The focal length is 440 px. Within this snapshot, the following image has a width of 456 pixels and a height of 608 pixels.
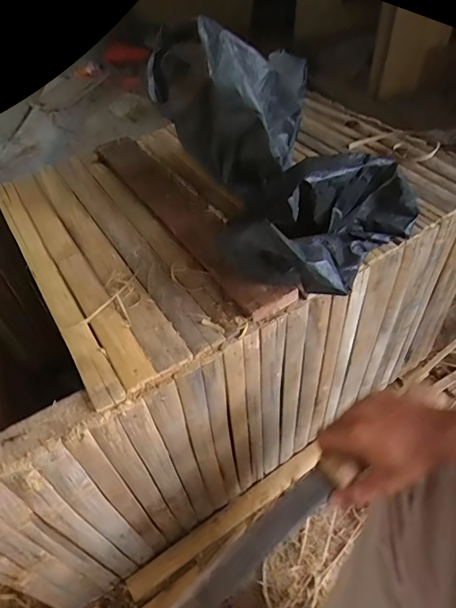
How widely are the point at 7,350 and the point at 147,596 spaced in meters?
0.48

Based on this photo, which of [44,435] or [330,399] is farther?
[330,399]

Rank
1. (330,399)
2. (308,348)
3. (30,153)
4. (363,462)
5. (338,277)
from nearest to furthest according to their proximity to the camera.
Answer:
(338,277) < (363,462) < (308,348) < (330,399) < (30,153)

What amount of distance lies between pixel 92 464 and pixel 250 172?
37.6 centimetres

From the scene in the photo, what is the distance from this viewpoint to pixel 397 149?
63.8 cm

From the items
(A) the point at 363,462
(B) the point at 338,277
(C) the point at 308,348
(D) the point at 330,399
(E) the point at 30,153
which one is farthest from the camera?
(E) the point at 30,153

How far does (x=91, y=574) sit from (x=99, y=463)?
0.25m

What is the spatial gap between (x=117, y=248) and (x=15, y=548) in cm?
34.6

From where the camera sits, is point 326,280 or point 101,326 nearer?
point 326,280

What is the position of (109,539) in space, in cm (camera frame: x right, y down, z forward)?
(-15.2, 30.1, 55.7)

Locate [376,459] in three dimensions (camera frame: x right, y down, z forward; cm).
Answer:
(14.3, 15.0, 42.1)

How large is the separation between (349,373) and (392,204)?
307 millimetres

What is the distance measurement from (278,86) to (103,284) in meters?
0.30

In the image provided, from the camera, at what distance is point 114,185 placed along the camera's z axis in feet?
2.12

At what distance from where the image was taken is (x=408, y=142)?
0.69 metres

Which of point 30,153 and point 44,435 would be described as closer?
point 44,435

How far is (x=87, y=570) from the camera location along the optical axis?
580mm

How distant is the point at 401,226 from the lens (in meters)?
0.49

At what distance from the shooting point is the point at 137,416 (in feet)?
1.40

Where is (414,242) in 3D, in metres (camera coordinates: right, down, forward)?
(0.229, -0.075, 0.536)

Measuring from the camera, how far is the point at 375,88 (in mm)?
1826

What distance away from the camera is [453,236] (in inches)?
23.29

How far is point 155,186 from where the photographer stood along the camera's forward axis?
62.9 cm
